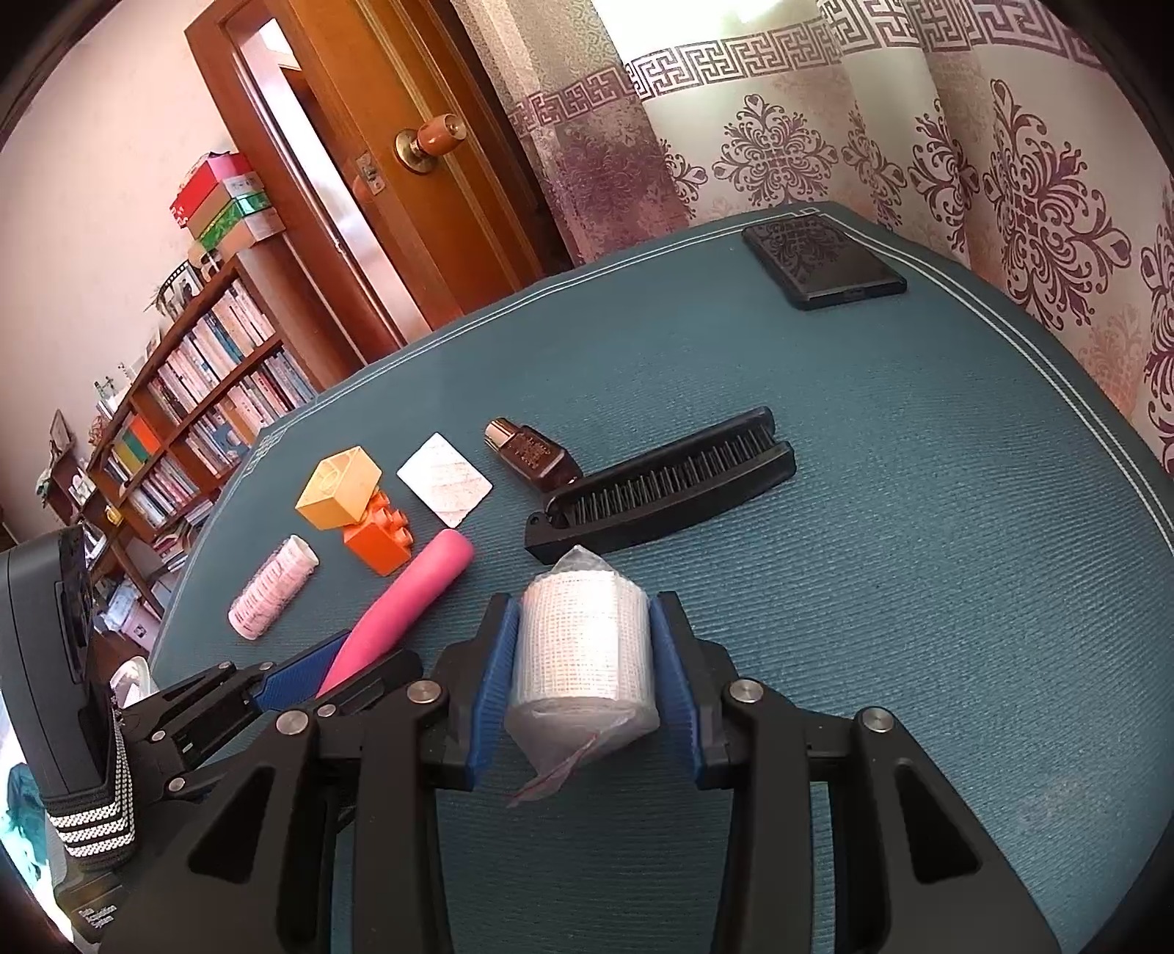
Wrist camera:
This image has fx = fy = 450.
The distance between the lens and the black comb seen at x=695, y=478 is 0.149 meters.
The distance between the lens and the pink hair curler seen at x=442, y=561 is 0.163 meters.
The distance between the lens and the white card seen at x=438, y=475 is 0.211 meters.
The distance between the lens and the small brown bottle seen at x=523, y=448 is 0.194 meters.
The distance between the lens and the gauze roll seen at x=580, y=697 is 0.089 meters.
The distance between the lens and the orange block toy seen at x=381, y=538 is 0.194 meters.
